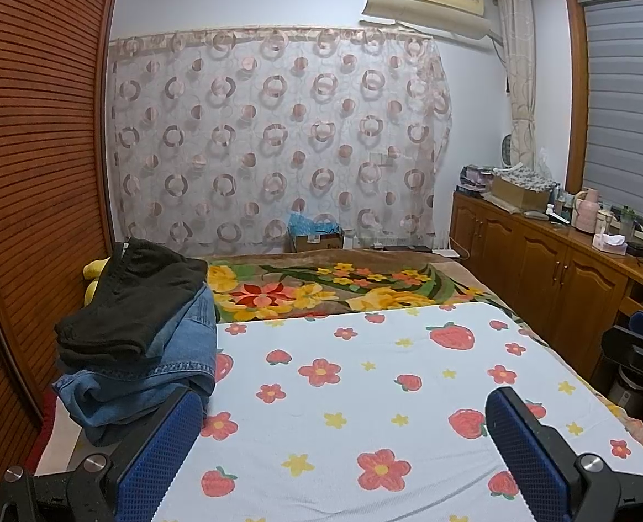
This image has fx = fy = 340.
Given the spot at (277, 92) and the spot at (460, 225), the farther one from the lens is the spot at (460, 225).
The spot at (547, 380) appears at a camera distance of 0.3 m.
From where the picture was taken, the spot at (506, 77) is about 1.7 m away.
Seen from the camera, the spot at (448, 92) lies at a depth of 1.8 m.
